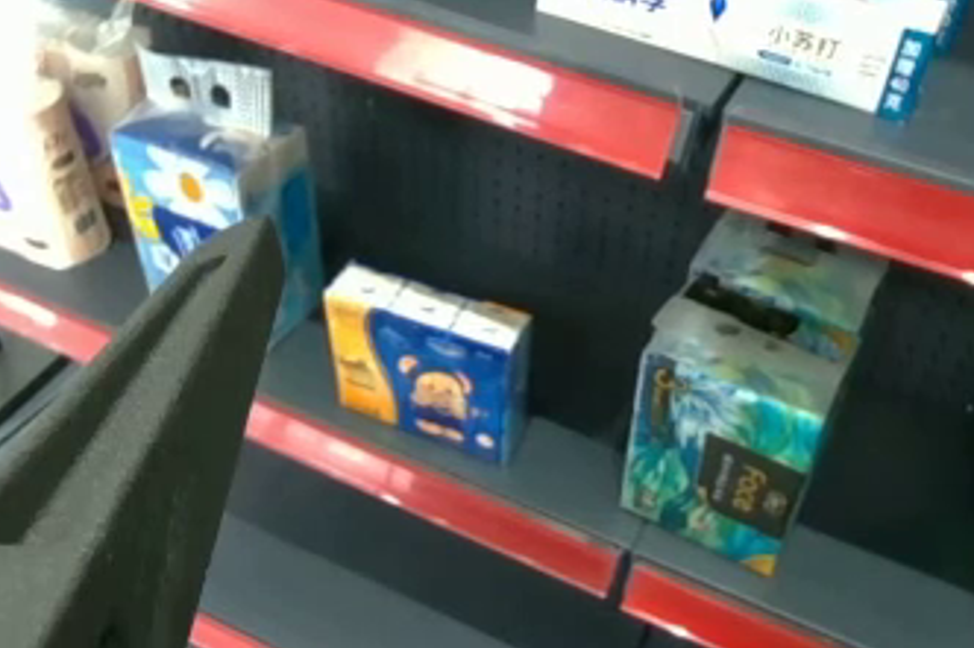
> If air were blown at the teal box located at <734, 403> from the outside inward toward the photo's middle, which way would the teal box located at <734, 403> be pushed, left or right?
Left
> Would the horizontal pixel coordinate of the centre be larger than that of the teal box located at <734, 403>?
No
